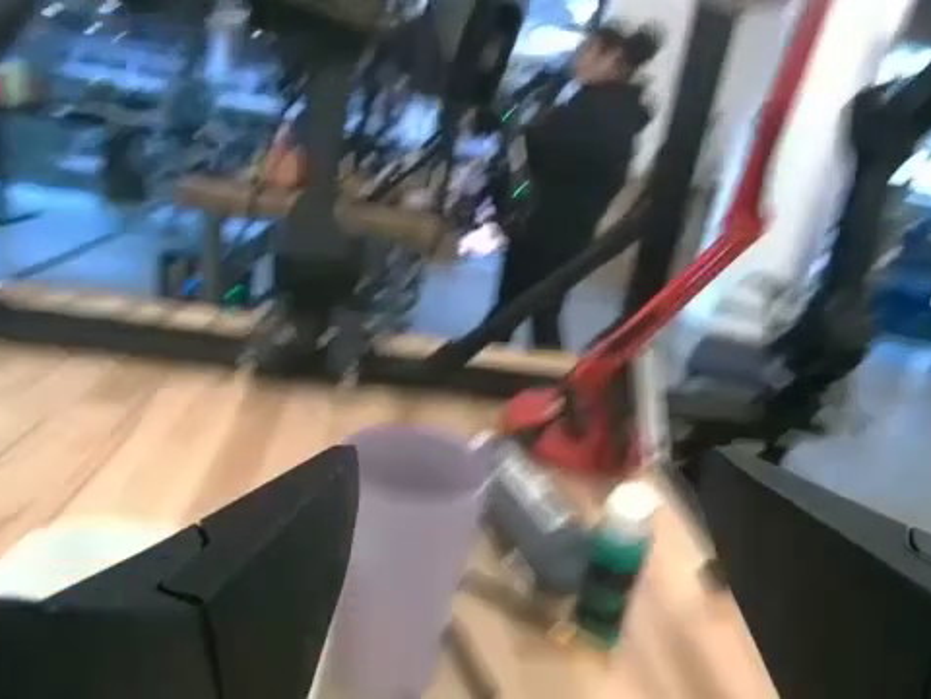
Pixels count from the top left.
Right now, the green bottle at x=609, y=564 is 28 cm from the gripper tips.
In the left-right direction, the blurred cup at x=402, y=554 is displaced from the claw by 5 cm to the left.
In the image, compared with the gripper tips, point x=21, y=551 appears lower.
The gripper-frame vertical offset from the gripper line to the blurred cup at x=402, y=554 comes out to 12 cm down.
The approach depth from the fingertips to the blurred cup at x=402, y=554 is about 14 cm.
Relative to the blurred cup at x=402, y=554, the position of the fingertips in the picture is higher.
